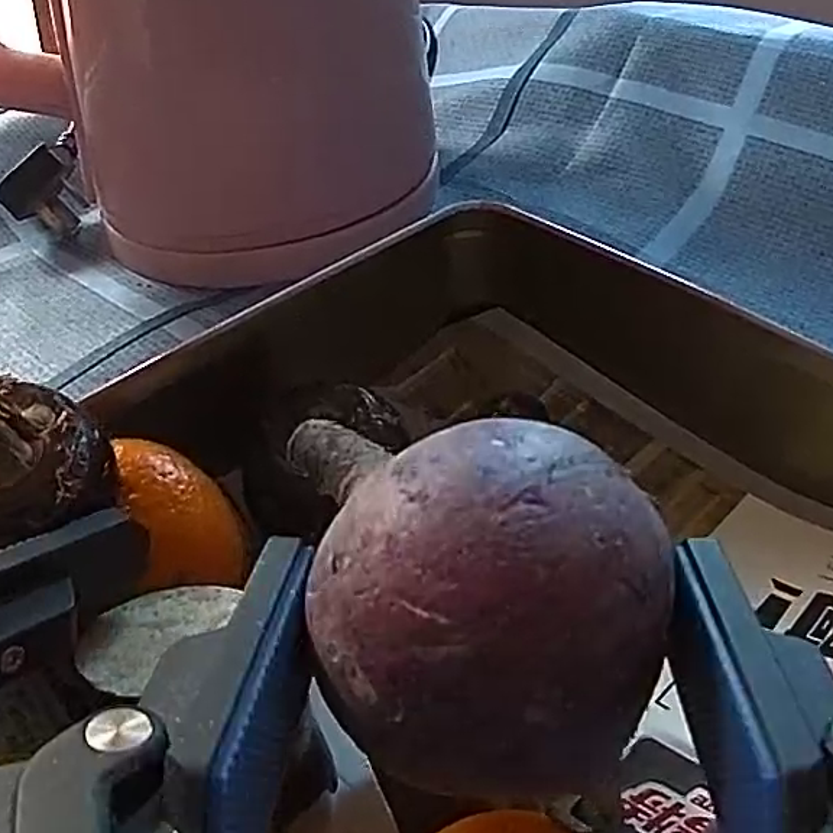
the large purple fruit at (488, 590) grasp width ... 4.2cm.
camera-to-large purple fruit at (488, 590) distance ... 9.1cm.
